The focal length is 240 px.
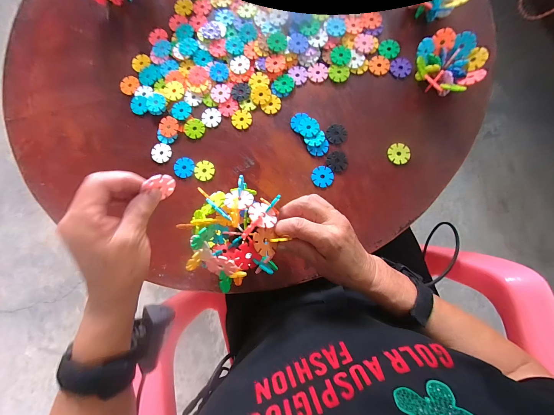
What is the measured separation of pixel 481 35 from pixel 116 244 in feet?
1.753

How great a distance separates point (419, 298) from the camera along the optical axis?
0.273 m

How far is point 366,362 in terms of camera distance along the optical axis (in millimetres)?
209

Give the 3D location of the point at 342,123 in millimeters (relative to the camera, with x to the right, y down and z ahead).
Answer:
(100, -128, 375)

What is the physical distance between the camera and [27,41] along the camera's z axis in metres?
0.433

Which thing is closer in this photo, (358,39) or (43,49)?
(358,39)

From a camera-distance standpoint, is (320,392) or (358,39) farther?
(358,39)

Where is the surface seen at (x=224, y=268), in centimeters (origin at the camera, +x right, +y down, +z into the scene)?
(-5.6, 6.5, 26.2)

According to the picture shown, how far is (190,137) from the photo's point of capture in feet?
1.272

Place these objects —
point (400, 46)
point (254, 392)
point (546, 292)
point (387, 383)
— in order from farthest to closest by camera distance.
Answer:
point (400, 46), point (546, 292), point (254, 392), point (387, 383)

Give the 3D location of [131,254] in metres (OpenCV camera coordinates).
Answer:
(-0.124, 0.040, 0.209)

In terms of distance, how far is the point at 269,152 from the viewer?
1.243ft

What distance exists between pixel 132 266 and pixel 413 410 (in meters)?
0.240

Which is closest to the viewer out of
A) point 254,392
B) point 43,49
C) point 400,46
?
point 254,392

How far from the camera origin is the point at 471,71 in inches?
13.32

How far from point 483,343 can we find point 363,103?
338mm

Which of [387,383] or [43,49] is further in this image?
[43,49]

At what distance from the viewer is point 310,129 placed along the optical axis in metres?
0.373

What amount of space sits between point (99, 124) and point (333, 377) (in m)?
0.486

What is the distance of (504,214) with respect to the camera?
2.681 feet

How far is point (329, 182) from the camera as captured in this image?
1.190 ft

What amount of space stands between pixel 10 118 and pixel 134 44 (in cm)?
24.3

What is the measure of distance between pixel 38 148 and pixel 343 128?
1.637 feet
